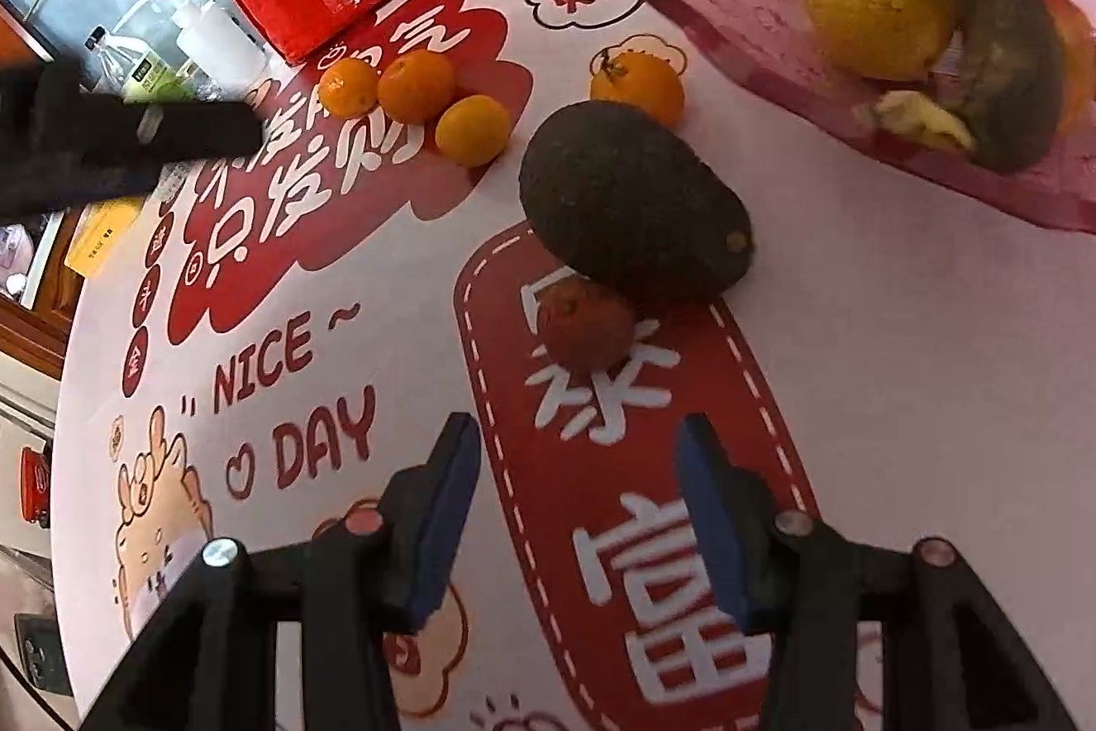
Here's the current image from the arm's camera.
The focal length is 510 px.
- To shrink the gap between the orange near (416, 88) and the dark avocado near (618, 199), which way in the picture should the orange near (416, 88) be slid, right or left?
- Right.
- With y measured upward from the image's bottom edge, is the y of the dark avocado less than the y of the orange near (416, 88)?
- Yes.
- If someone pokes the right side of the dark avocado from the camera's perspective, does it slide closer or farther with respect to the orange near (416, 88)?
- Closer.
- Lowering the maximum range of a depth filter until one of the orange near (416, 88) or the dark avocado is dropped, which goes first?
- The orange.
